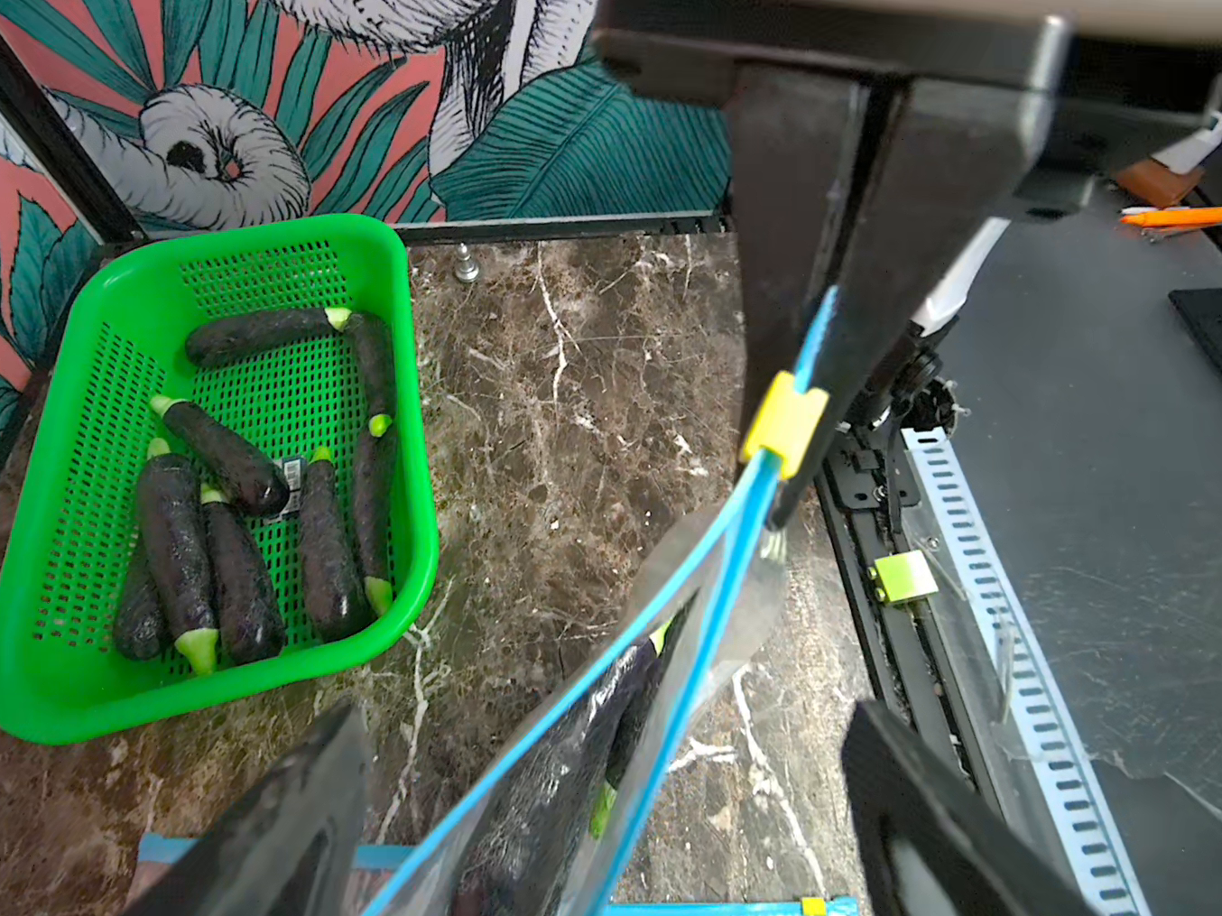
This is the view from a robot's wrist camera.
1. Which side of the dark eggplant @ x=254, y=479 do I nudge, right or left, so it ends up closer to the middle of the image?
left
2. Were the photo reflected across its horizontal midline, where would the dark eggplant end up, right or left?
left
